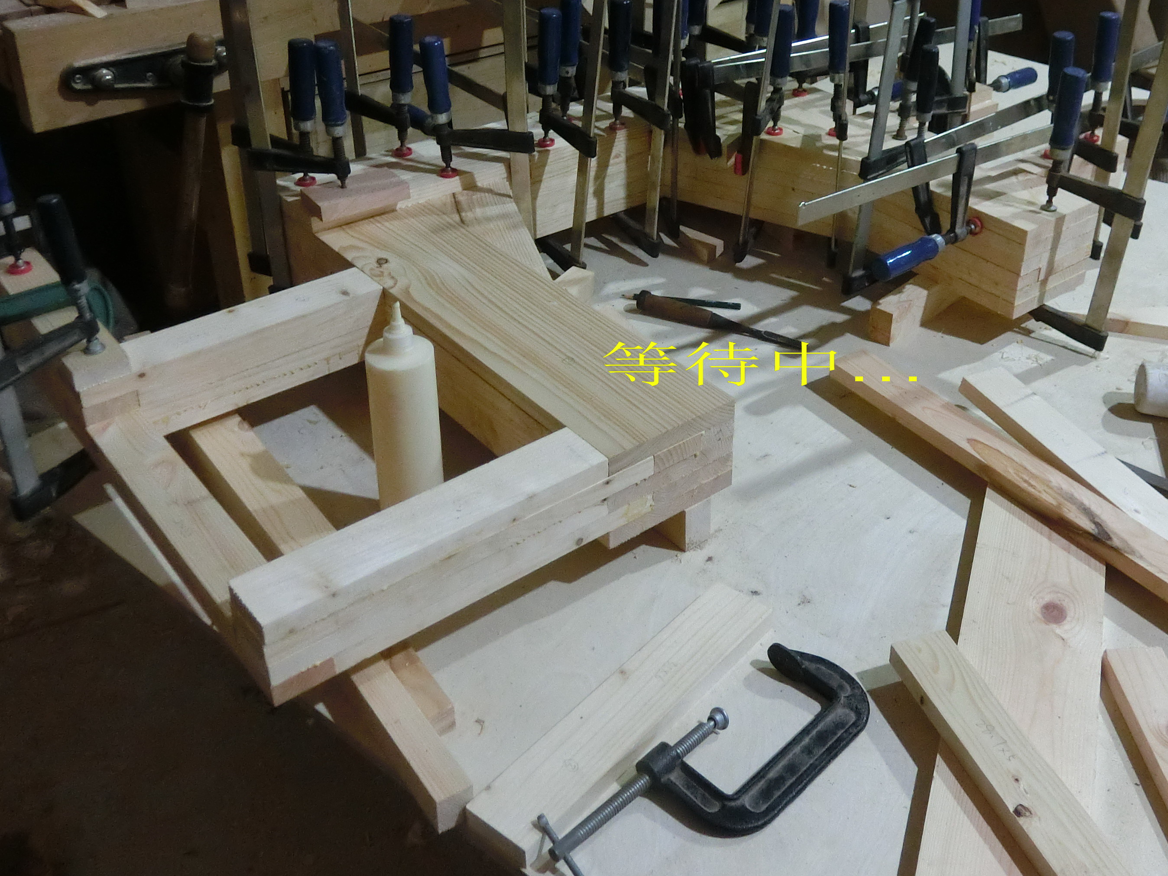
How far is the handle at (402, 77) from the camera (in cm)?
172.7
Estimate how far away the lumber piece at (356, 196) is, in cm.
159.5
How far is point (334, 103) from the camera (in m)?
1.40
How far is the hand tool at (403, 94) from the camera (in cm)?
172.7
